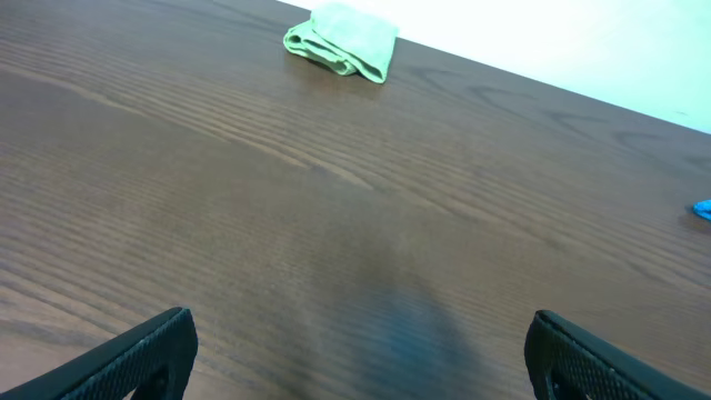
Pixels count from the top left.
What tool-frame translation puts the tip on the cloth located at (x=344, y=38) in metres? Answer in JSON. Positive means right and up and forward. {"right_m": -0.017, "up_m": 0.057, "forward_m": 0.410}
